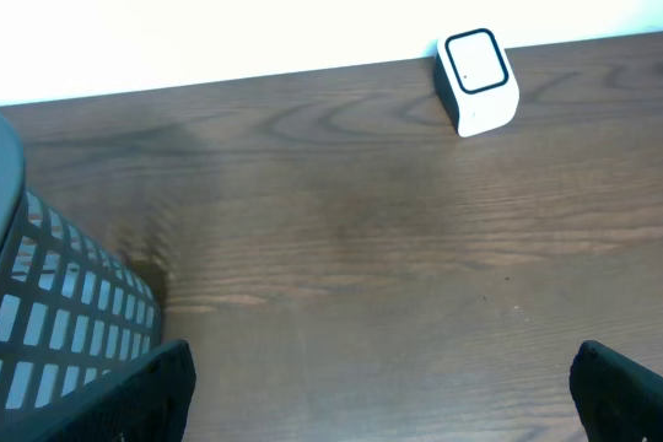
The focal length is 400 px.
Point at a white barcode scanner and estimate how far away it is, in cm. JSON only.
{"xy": [476, 86], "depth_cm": 52.4}
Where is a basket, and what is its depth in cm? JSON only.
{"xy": [73, 312], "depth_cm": 28.8}
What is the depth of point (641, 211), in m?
0.53
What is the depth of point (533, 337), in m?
0.46
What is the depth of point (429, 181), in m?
0.54
